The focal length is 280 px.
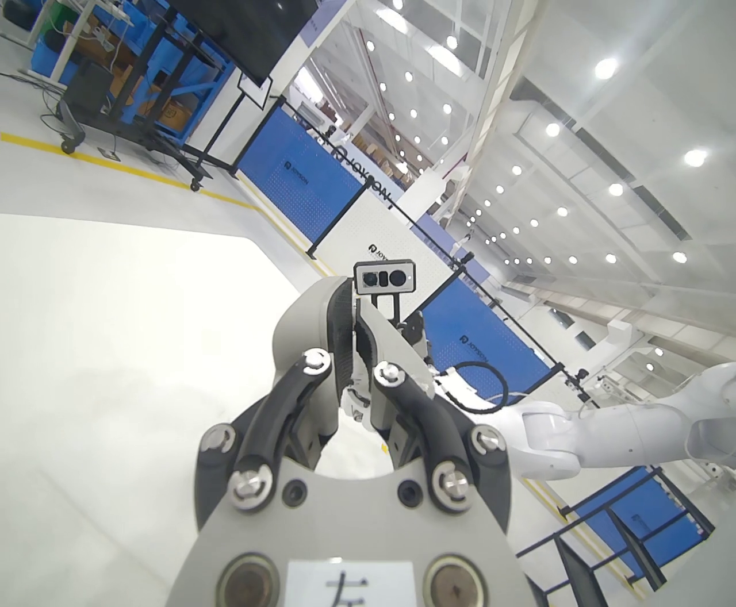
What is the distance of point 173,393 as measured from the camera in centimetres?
30.7

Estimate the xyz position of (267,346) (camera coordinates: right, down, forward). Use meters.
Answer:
(-0.163, 0.075, 0.493)

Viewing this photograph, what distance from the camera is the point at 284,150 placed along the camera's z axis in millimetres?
3025

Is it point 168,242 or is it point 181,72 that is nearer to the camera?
point 168,242

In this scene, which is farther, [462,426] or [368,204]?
[368,204]

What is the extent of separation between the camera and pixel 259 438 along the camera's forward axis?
0.068 metres

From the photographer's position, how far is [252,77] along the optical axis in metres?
2.005

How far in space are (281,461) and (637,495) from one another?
453.5 cm

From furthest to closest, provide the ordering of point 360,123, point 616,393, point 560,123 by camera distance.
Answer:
point 360,123 > point 616,393 > point 560,123

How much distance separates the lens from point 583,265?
6010 mm

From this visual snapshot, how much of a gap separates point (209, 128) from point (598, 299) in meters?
7.652

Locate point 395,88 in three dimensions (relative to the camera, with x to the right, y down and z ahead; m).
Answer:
(0.791, -4.548, 5.611)

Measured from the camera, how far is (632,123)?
313.9 cm

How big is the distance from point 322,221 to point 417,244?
1095mm

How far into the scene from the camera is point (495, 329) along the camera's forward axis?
286.8 centimetres

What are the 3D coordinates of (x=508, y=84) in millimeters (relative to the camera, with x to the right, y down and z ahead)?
(2284, -3345, 3956)

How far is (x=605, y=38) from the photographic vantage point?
8.560 ft

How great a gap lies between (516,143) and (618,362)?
449.1 centimetres

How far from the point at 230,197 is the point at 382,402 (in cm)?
319.3

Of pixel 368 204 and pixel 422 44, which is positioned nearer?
pixel 368 204

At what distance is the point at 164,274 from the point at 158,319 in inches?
3.98

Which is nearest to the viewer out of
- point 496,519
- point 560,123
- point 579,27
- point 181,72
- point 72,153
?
point 496,519

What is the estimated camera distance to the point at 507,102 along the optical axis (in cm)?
427.4
